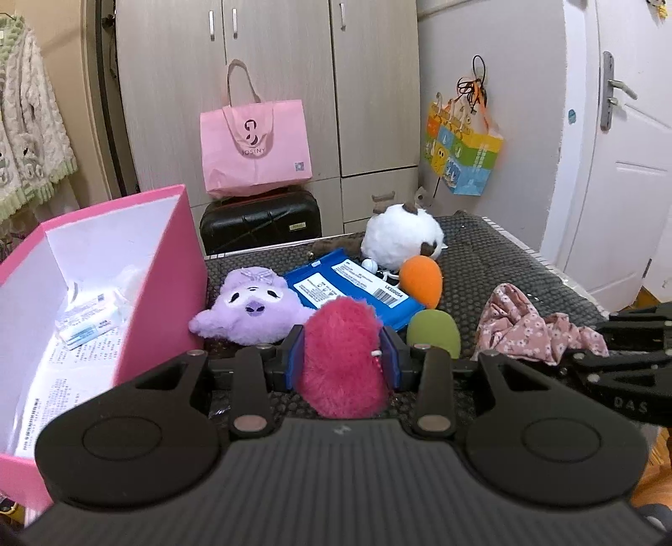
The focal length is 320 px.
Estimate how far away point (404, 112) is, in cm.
109.8
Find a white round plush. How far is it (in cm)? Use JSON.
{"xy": [401, 239], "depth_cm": 30.5}
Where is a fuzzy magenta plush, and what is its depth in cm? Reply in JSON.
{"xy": [342, 357], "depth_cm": 13.5}
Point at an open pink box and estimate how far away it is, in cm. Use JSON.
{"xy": [164, 285], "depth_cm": 17.6}
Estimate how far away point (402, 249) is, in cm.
30.6
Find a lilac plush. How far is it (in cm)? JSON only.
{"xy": [252, 306], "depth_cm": 24.3}
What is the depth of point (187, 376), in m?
0.078
